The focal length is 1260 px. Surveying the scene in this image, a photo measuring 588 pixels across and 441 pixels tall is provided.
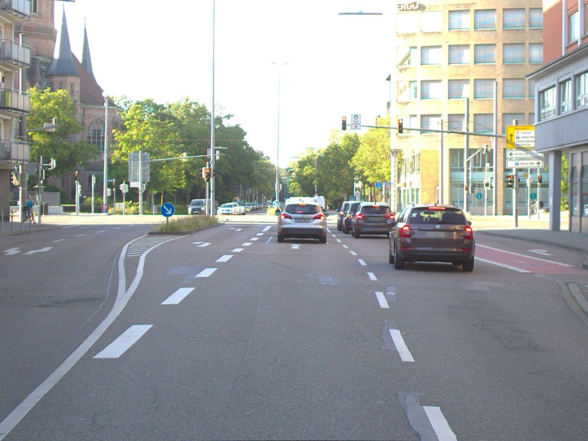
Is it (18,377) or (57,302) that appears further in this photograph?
(57,302)

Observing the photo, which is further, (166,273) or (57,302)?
(166,273)

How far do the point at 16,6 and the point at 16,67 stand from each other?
3817 millimetres

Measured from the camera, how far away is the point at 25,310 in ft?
58.0

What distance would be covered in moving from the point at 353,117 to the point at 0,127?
65.9ft

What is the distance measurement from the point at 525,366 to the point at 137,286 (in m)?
10.4

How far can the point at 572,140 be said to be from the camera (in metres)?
59.4

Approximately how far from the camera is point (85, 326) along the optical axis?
15.3m

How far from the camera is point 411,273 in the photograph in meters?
25.9

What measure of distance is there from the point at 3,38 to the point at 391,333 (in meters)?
54.6

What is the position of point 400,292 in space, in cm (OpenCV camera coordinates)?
(174, 117, 2058)

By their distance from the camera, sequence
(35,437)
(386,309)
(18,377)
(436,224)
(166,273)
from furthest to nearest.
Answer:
(436,224)
(166,273)
(386,309)
(18,377)
(35,437)

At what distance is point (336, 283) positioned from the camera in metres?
22.3

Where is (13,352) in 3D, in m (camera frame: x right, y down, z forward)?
(-2.87, 1.35, 12.93)

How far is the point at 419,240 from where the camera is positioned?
2656 centimetres

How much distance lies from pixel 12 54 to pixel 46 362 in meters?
61.3

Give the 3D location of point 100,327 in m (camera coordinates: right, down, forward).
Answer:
(-2.31, 1.27, 15.05)

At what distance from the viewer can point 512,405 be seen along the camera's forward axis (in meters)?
9.80

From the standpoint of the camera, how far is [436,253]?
26.4 metres

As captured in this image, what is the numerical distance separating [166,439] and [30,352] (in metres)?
4.94

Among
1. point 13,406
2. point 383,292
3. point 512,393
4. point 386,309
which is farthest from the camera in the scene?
point 383,292

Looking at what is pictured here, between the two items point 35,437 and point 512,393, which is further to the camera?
point 512,393

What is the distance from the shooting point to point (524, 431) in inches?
346
